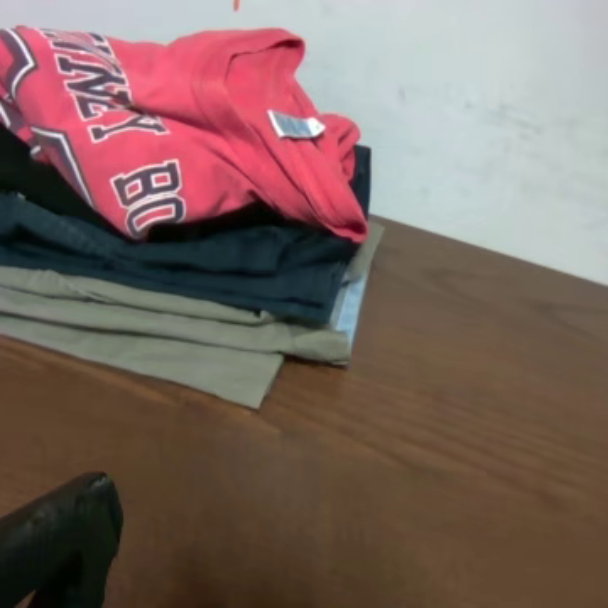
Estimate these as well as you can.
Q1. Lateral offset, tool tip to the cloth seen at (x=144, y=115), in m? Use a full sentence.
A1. The left/right displacement of the cloth seen at (x=144, y=115) relative to the tool tip is 0.152 m left.

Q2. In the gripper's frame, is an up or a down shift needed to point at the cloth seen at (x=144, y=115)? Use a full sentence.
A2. To aim directly at the cloth seen at (x=144, y=115), the end effector must shift, in its own frame, up.

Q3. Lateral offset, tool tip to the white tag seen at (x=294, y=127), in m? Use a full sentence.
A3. The left/right displacement of the white tag seen at (x=294, y=127) relative to the tool tip is 0.061 m left.

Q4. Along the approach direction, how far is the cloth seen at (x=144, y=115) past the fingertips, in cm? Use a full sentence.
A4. Ignoring sideways offset, the cloth seen at (x=144, y=115) is ahead of the fingertips along the approach axis by 29.4 cm.

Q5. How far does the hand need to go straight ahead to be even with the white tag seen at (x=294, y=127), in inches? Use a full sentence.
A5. Projected onto the approach axis, the distance from the fingertips to the white tag seen at (x=294, y=127) comes to 12.8 in.

